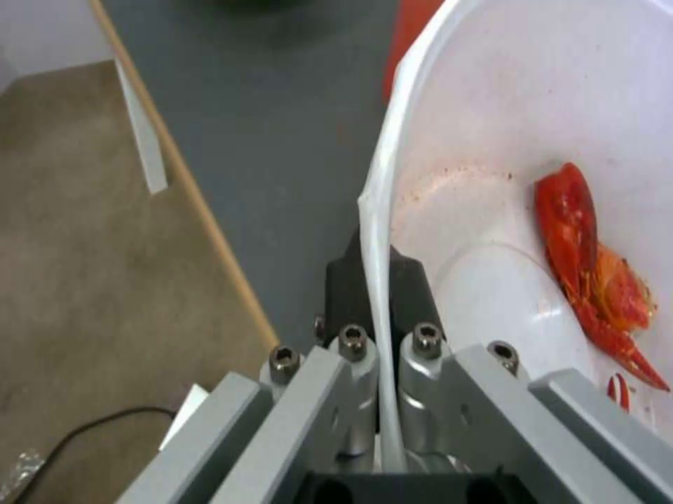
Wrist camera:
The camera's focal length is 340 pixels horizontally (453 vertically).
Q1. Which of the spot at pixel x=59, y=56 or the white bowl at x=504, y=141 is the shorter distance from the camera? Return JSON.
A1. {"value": "white bowl at x=504, y=141"}

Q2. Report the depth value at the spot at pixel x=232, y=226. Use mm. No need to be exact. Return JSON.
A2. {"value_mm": 252}

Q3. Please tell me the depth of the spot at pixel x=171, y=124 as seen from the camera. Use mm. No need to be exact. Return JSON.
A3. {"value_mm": 273}

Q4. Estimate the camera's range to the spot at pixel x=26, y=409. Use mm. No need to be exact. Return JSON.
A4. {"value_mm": 744}

